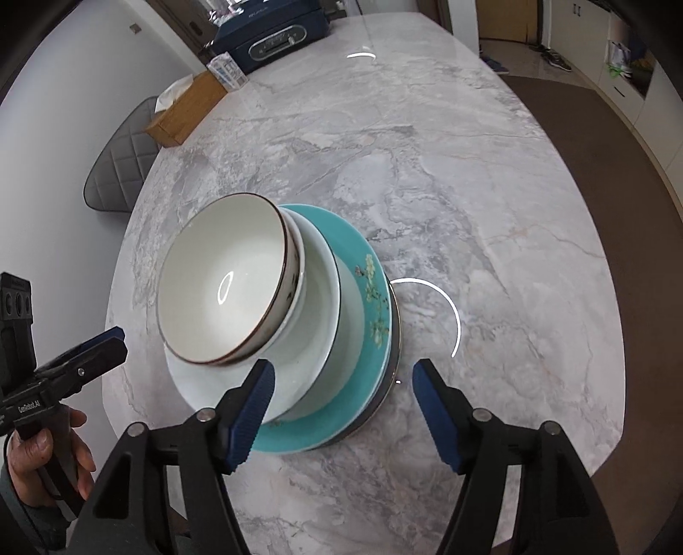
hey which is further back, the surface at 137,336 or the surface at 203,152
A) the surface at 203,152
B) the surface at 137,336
A

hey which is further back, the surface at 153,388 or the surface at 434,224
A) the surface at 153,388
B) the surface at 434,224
A

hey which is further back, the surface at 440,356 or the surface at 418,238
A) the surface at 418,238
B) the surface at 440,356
A

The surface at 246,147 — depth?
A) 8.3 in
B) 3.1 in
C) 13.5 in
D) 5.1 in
C

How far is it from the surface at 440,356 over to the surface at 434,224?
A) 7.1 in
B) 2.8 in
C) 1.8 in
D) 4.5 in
D

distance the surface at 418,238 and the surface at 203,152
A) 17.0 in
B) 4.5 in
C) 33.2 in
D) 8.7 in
A

